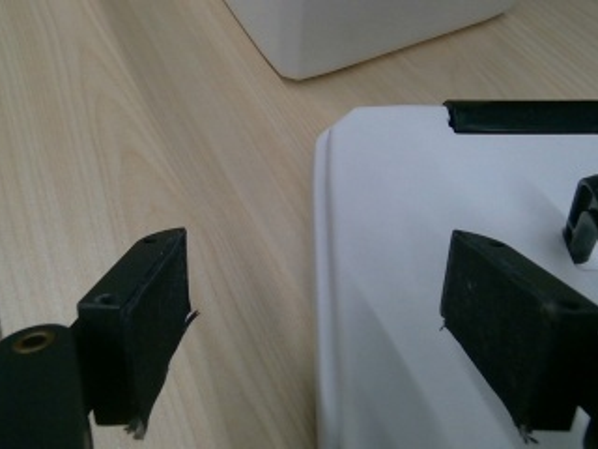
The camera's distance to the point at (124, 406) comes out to 6.9 cm.
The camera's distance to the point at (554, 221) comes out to 15.2 cm.
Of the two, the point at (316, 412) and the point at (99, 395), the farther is the point at (316, 412).
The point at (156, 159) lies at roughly 19.2 cm from the camera.
